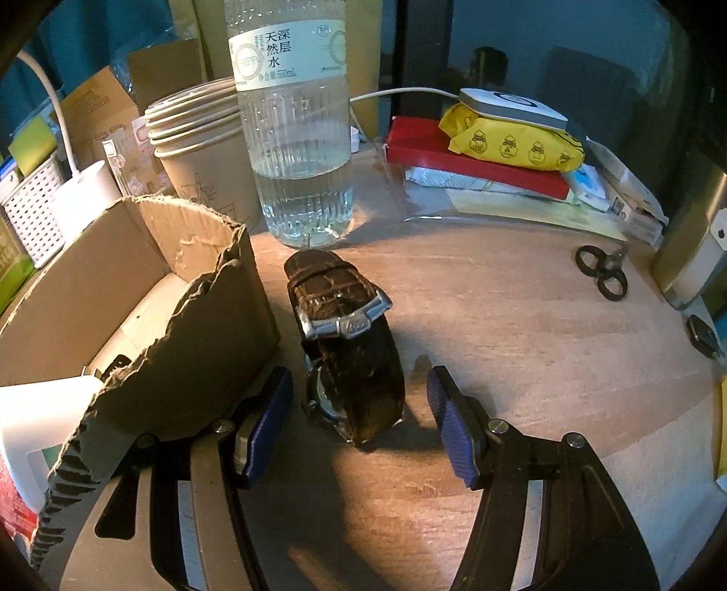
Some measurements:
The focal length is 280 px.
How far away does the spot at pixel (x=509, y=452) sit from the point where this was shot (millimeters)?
It's roughly 63 mm from the lens.
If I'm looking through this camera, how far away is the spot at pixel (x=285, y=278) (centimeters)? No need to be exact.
Roughly 17 cm.
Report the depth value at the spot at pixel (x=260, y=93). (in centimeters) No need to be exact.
The depth is 10 cm.
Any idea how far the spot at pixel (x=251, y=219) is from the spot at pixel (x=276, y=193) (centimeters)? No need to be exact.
Looks like 5 cm.
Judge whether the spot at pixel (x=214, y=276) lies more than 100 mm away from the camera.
Nope
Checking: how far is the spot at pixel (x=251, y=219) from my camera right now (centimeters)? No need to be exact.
Somewhere near 19 cm.
